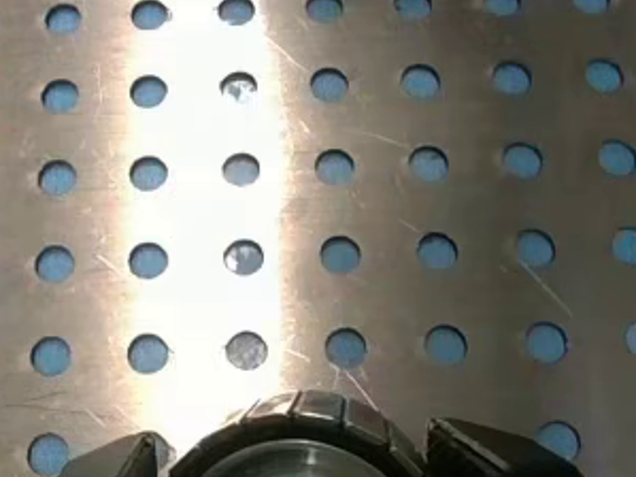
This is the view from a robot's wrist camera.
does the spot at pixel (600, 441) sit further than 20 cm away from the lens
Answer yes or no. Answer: No
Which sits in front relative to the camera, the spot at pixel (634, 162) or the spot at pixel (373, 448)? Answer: spot at pixel (373, 448)
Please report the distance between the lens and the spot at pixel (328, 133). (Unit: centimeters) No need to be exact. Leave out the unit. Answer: 14
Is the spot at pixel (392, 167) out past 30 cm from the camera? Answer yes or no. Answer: No
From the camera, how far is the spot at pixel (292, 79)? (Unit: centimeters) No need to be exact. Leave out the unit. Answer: 14
